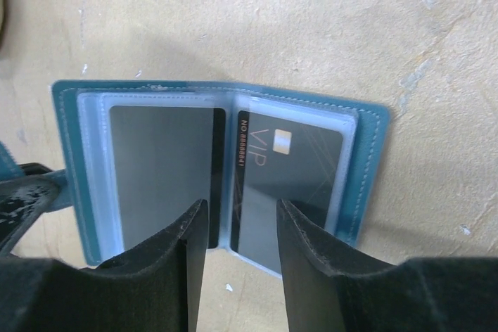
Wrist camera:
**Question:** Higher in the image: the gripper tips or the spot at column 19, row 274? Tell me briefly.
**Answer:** In the image, the gripper tips appear higher than the spot at column 19, row 274.

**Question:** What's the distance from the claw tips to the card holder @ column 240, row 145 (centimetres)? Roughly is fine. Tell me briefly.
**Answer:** It measures 3 centimetres.

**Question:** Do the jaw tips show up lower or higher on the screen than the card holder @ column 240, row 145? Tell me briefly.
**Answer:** The jaw tips are lower in the photo.

